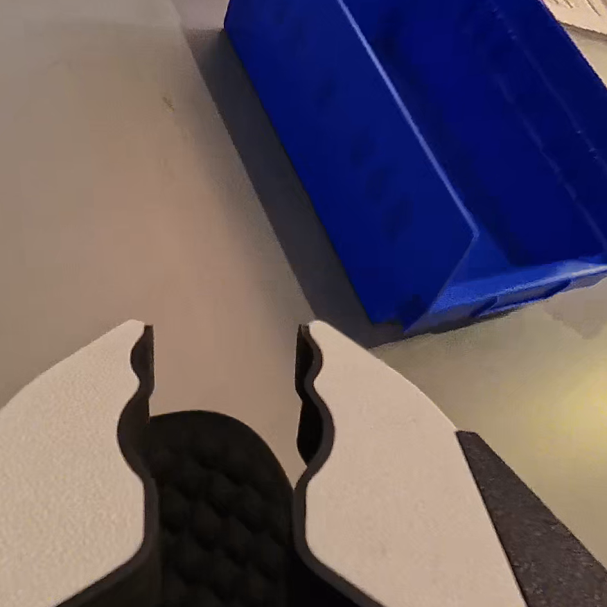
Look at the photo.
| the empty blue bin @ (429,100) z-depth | 537 millimetres |
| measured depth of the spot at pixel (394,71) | 536 millimetres |
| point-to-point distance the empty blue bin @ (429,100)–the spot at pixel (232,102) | 204 millimetres |
